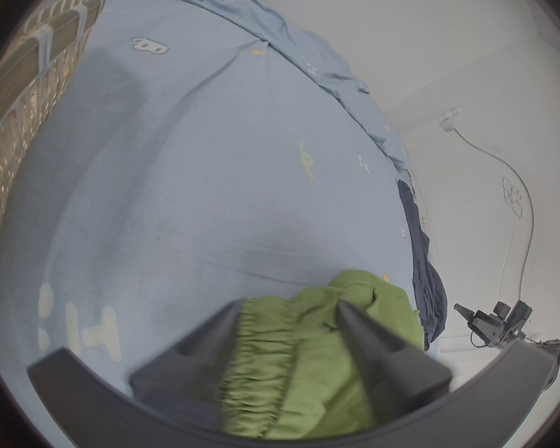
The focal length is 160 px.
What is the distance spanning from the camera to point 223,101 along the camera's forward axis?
131 mm

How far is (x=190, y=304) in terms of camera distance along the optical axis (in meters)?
0.078

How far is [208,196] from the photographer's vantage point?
0.335ft

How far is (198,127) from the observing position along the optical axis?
109mm

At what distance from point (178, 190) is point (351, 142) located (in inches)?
13.65

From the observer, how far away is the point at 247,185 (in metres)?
0.124

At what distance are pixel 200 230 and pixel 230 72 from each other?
0.195 meters

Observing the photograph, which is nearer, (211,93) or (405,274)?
(211,93)

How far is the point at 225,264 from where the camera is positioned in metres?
0.097

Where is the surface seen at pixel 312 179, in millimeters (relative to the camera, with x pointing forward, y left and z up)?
(177, -36, 50)

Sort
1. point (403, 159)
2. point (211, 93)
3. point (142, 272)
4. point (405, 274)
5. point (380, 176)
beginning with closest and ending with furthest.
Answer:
point (142, 272)
point (211, 93)
point (405, 274)
point (380, 176)
point (403, 159)

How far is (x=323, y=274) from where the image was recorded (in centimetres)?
14.6

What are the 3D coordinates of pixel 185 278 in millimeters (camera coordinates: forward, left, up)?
(81, 51, -30)

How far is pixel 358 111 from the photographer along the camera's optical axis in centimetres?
41.1

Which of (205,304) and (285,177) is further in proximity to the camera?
(285,177)

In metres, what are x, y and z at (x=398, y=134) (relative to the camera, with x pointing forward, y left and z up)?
(0.657, -0.613, 0.464)

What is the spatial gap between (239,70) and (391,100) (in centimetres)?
171.1

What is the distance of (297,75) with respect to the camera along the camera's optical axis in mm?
270

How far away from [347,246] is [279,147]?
13.4 centimetres

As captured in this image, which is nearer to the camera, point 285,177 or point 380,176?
point 285,177

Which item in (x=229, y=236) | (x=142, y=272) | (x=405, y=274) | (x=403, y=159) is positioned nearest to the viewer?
(x=142, y=272)

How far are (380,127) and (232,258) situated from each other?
2.124ft

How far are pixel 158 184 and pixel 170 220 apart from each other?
23 mm
